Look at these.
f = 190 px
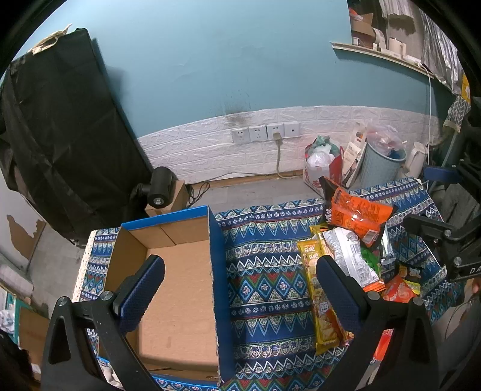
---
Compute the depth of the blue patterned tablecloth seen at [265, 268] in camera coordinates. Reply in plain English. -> 13.3 inches, roughly.
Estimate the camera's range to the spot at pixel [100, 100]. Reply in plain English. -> Looks like 21.2 inches.
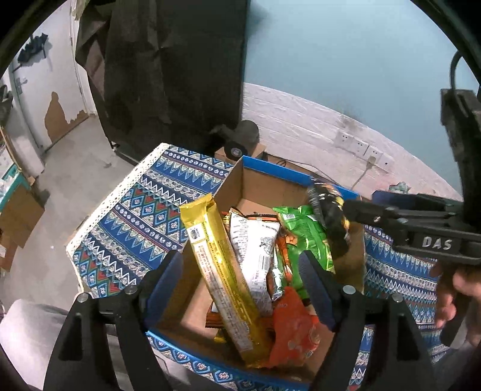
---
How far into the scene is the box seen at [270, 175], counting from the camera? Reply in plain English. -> It's about 12.7 inches away.
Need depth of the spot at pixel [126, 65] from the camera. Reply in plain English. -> Roughly 14.2 inches.
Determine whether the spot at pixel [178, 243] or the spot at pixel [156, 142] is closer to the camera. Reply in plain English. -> That's the spot at pixel [178, 243].
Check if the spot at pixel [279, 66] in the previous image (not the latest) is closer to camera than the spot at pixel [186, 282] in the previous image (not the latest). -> no
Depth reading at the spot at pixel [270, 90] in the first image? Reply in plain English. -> Maybe 26.9 inches.
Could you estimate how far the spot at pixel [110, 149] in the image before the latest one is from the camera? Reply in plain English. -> Roughly 25.6 inches.
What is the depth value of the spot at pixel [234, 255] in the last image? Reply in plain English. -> It's about 7.8 inches away.
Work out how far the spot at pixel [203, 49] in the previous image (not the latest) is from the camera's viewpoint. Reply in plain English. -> The spot at pixel [203, 49] in the previous image (not the latest) sits about 21.0 inches away.
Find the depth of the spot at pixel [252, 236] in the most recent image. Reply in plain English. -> Estimated at 8.9 inches.
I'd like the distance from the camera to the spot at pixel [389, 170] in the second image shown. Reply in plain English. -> Roughly 27.1 inches from the viewpoint.
